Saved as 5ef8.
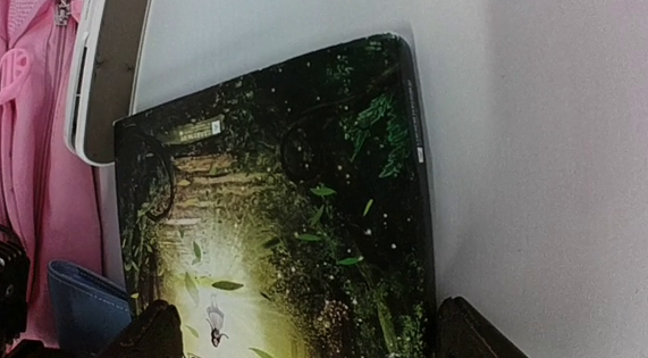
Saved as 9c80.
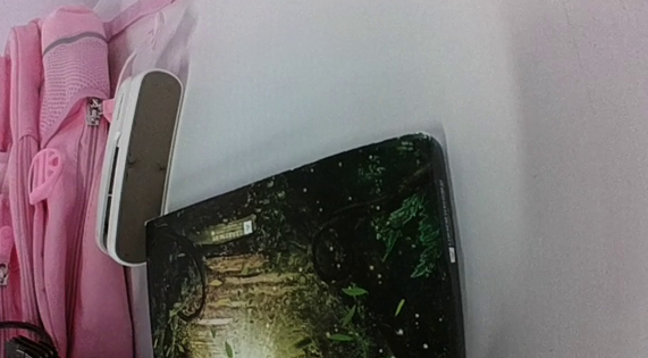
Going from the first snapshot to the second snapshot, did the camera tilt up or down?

up

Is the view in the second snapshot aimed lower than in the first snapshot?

no

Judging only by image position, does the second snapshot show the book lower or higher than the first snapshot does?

lower

